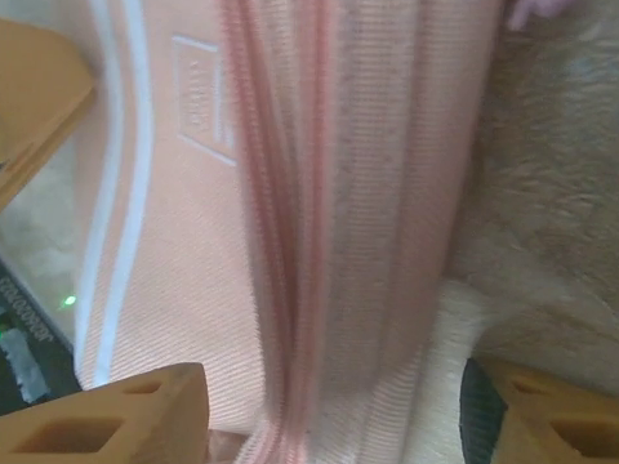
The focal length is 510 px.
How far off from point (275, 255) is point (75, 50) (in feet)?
0.267

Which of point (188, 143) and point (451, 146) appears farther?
point (188, 143)

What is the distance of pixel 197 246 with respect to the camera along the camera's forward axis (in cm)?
12.8

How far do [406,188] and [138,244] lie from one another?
9.4 centimetres

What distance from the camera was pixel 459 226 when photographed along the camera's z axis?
85 millimetres

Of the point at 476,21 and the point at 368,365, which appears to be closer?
the point at 476,21

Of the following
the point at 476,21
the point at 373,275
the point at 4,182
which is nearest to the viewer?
the point at 476,21

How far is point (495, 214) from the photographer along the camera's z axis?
0.080 metres

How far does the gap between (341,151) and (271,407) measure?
2.39 inches

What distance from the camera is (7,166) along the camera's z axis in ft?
0.359

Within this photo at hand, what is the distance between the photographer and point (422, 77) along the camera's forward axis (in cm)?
6.9

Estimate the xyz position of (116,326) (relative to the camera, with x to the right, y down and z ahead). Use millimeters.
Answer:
(-61, 30, 165)

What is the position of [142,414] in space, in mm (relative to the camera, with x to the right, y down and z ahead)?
(-23, 25, 73)

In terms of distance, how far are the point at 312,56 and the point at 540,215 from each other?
42mm

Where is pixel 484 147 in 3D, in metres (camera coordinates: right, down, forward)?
(0.027, -0.013, 0.077)

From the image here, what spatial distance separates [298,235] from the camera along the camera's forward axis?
9.3cm

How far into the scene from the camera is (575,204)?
7.1 cm

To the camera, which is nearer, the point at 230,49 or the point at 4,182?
the point at 230,49

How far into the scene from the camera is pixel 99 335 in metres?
0.173

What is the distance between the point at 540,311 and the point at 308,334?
41 millimetres

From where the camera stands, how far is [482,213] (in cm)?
8.1

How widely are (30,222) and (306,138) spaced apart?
0.595ft

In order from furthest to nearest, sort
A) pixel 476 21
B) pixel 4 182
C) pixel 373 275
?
pixel 4 182 → pixel 373 275 → pixel 476 21
